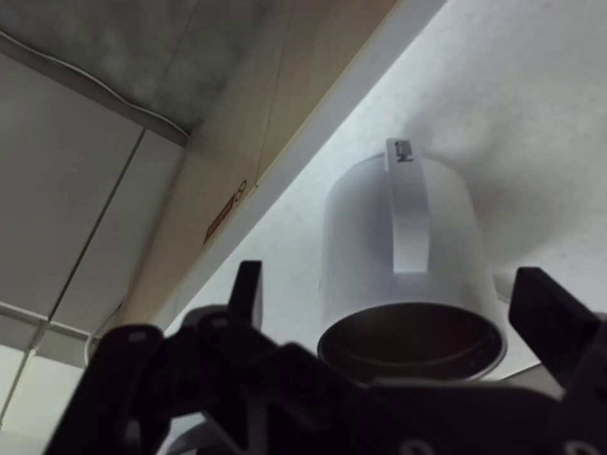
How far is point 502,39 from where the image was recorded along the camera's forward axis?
205 mm

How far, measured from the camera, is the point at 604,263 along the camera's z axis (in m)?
0.303

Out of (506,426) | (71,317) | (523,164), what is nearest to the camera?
(506,426)

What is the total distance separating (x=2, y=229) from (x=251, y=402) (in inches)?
36.72

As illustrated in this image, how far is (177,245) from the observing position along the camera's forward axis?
66.2 cm

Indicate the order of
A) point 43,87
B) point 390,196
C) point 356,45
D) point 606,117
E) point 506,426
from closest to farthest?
point 506,426
point 390,196
point 606,117
point 356,45
point 43,87

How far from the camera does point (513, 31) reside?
202 millimetres

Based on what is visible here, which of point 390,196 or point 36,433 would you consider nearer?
point 390,196

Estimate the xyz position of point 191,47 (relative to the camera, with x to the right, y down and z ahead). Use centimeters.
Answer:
(-27.9, -45.2, 116.2)

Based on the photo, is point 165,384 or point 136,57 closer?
point 165,384

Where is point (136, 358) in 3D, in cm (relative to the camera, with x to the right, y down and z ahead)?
(-3.6, 2.8, 10.0)

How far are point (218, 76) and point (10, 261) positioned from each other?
2.201 feet

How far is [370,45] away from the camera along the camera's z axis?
248 mm

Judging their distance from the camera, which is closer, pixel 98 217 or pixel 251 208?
pixel 251 208

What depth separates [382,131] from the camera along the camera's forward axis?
24.4cm

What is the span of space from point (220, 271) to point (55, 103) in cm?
97.8

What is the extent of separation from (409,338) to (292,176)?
115mm

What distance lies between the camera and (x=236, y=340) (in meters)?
0.108

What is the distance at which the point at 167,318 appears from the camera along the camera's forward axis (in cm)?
41.9

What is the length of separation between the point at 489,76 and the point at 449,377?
0.492 ft

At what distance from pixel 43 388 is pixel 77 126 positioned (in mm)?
587

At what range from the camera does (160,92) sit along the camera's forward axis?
1257 millimetres

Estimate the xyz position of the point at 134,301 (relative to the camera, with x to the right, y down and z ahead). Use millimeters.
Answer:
(-287, 126, 791)
